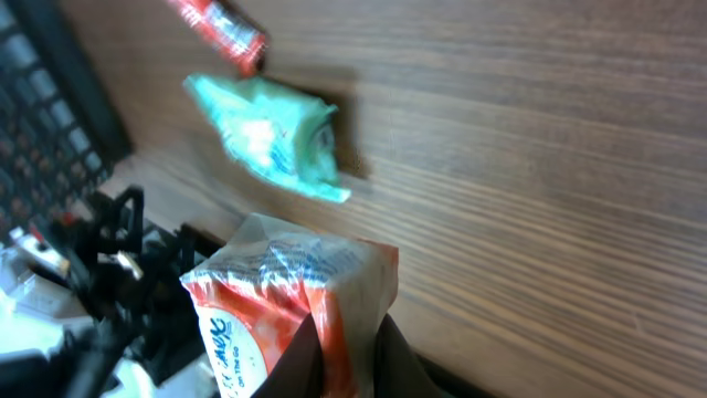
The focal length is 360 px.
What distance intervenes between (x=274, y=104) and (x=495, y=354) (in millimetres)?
244

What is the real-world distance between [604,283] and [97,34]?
0.476 meters

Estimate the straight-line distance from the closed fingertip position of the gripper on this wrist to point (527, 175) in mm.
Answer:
125

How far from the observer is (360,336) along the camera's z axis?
79mm

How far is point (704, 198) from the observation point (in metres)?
0.136

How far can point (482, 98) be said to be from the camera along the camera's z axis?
6.47 inches

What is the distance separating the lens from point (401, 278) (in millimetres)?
290

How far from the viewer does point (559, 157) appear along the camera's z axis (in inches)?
6.26

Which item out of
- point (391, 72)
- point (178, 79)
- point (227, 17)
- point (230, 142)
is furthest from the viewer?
point (178, 79)

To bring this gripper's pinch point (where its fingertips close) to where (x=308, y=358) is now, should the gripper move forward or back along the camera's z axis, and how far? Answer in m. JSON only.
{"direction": "back", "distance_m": 0.027}

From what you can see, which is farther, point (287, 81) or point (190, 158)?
point (190, 158)

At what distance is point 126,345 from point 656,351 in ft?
1.355

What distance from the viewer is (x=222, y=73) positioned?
0.894 ft

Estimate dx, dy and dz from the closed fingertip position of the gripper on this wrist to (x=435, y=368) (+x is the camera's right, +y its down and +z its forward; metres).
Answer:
(0.083, 0.130, 0.250)

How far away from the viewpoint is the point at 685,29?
113 mm

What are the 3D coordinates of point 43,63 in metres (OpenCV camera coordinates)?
(-0.334, -0.147, 0.387)

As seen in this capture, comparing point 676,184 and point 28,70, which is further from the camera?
point 28,70

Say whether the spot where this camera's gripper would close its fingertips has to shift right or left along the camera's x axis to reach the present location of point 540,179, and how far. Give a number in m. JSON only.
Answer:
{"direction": "right", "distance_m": 0.091}

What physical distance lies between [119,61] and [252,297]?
0.387 m

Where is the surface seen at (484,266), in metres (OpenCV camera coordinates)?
(0.085, 0.044, 0.227)

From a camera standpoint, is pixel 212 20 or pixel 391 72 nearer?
pixel 391 72

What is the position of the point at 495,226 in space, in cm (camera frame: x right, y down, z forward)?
(8.2, 1.6, 20.3)

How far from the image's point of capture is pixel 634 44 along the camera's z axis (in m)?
0.122

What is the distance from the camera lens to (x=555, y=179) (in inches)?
6.54

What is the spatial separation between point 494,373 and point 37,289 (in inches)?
14.68

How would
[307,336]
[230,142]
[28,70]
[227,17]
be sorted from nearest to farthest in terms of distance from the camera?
1. [307,336]
2. [227,17]
3. [230,142]
4. [28,70]

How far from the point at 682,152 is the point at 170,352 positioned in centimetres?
44.7
